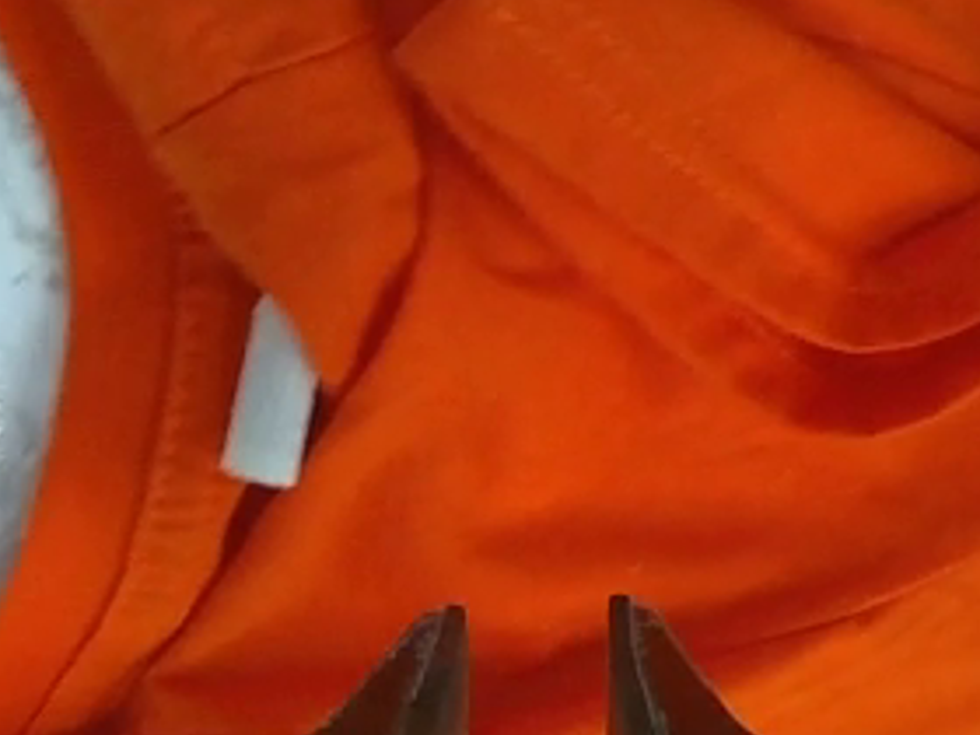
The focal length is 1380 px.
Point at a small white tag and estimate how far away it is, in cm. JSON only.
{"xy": [271, 411], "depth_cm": 19.4}
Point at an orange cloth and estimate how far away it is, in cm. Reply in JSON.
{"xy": [932, 159], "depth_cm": 21.2}
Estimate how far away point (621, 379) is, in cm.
21.9
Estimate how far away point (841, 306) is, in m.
0.21
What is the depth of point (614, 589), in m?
0.24
